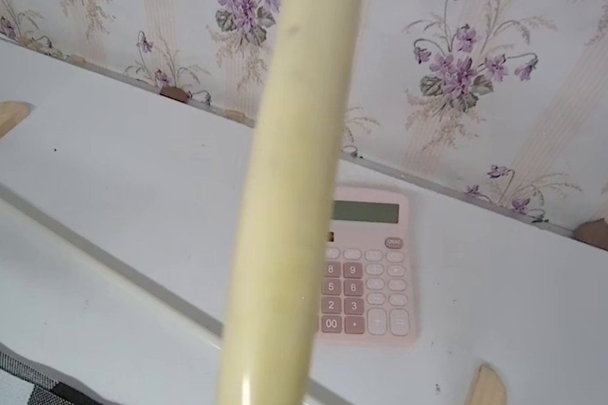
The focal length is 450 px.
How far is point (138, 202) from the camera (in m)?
0.492
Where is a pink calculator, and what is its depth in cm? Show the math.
Pixel: (368, 285)
Edges: (366, 345), (372, 189)
Span in pixels = √((372 - 366)² + (345 - 189)²) = 156 px
Physical span ≈ 14.8 cm
Depth = focal length × physical span / span in pixels = 450 × 14.8 / 156 = 42.7 cm
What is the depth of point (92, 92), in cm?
56.7
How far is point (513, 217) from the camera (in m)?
0.556
